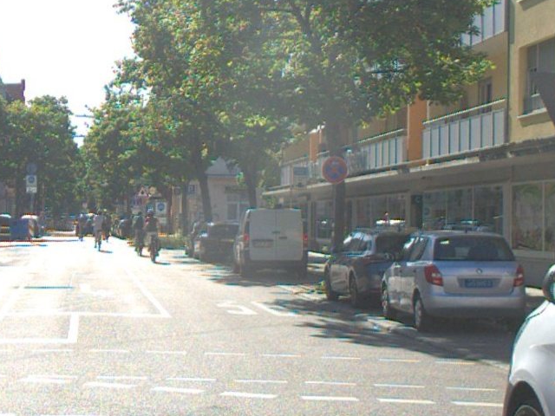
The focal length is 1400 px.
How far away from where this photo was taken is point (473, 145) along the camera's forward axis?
39.6m

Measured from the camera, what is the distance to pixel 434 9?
3236 centimetres

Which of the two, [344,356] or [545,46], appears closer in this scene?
[344,356]

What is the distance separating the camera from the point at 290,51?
36715mm

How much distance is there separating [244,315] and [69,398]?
39.4ft

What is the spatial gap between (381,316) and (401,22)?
7.56 m

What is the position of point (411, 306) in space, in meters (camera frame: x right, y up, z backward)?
(2.13, -1.51, -23.16)

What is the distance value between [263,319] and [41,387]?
1071 centimetres

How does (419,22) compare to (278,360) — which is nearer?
(278,360)

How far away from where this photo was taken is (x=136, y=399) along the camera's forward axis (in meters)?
12.1

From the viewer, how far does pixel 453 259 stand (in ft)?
71.9

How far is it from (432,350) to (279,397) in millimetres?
6468

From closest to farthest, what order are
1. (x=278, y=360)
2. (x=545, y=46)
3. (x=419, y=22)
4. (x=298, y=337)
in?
1. (x=278, y=360)
2. (x=298, y=337)
3. (x=419, y=22)
4. (x=545, y=46)

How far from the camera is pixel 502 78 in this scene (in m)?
41.5

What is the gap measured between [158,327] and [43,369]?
20.4ft

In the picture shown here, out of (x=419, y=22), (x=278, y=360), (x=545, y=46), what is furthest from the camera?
(x=545, y=46)

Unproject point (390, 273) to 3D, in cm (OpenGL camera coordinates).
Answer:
(189, -106, -2438)

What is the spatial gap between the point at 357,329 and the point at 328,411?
1055 cm

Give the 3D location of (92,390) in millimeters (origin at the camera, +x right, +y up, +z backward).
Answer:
(-1671, -1584, -12654)

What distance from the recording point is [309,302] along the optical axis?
28.5m

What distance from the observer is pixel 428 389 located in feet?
45.4

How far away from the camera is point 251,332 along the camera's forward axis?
20413 mm
